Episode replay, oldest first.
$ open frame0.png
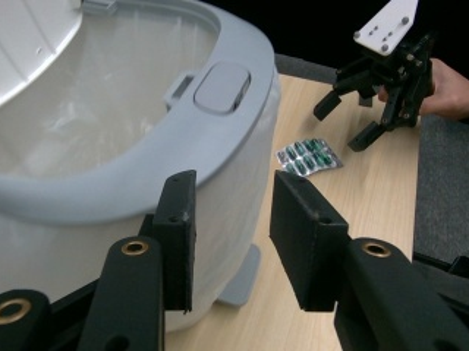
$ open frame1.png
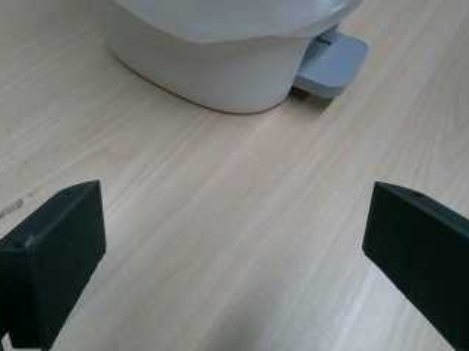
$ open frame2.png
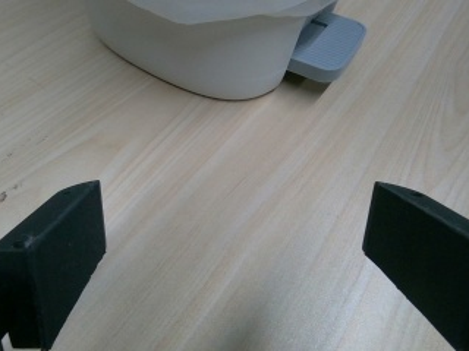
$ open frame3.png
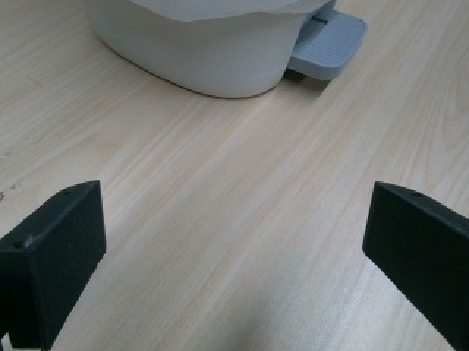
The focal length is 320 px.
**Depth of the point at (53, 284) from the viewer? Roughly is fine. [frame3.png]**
67 mm

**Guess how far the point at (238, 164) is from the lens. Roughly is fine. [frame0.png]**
151 mm

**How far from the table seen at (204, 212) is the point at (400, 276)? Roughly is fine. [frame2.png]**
109 mm

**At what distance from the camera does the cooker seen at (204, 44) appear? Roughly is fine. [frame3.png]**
185 mm

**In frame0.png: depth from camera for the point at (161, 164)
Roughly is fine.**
127 mm

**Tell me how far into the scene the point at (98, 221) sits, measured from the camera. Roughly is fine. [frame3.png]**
91 mm

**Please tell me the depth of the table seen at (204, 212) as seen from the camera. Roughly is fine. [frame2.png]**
178 mm

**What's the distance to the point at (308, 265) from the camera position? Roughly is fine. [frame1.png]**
178 mm

